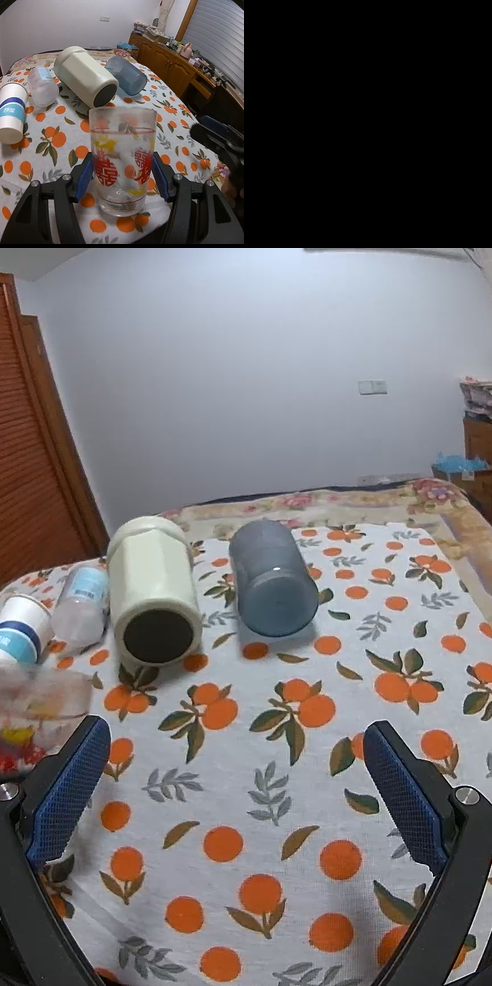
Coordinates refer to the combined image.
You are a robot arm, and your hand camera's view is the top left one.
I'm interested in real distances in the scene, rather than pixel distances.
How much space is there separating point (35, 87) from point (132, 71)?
200 millimetres

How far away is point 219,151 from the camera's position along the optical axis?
0.257 feet

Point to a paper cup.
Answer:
(11, 114)

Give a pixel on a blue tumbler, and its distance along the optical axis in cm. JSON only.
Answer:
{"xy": [126, 78], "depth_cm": 23.9}

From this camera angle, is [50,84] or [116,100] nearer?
[50,84]

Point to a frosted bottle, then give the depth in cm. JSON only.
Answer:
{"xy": [42, 87], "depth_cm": 15.9}

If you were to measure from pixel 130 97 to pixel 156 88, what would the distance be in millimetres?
117

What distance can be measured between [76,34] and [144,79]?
2.02m

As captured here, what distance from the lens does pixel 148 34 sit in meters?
1.43

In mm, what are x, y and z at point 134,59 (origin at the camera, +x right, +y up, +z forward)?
(133, 686, 1136)

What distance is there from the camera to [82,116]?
0.20 metres

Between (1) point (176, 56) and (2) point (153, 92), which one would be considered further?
(1) point (176, 56)

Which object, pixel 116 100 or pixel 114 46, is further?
pixel 114 46

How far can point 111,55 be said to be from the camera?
3.751 ft

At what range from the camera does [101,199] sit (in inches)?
3.48

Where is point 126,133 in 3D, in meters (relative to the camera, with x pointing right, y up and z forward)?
(0.003, -0.008, 0.079)

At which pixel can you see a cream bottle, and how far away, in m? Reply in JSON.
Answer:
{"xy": [85, 75], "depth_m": 0.171}

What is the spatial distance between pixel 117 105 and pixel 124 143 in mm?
168

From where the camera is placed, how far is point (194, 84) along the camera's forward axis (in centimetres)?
107.5

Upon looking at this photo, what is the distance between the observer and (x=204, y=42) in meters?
1.09

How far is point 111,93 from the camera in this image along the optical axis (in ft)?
0.68
